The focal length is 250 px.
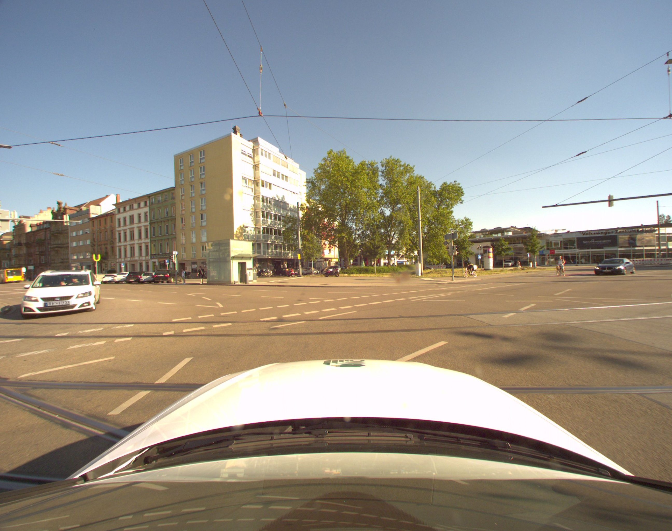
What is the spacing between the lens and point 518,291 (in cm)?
1181

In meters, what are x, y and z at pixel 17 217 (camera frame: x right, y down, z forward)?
(-24.03, -3.42, 18.71)

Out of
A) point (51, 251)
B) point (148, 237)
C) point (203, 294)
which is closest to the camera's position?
point (203, 294)

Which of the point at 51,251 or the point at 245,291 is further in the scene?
the point at 51,251

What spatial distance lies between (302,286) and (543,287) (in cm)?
1502

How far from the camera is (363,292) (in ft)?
43.5

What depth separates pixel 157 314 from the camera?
9034mm

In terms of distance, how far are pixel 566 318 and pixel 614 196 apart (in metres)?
20.4

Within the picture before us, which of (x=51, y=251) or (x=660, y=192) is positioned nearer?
(x=660, y=192)

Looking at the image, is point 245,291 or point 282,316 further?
point 245,291

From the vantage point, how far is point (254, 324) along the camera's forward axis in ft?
22.6

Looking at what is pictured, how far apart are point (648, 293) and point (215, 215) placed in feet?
152

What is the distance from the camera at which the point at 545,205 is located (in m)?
22.0

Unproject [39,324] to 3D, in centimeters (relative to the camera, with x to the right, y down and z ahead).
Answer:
(-950, 189, 793)

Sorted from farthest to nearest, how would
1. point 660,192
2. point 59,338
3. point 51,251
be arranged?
point 51,251 → point 660,192 → point 59,338

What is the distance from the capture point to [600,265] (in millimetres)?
22185

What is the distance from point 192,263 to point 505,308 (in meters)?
48.5

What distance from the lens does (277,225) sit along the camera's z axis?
1834 inches

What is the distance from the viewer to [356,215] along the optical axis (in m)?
38.2

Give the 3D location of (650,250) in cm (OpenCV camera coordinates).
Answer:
(7537, -324, 6127)

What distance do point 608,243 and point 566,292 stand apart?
63.0 metres

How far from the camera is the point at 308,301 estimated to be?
1077 cm

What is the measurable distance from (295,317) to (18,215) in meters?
25.8
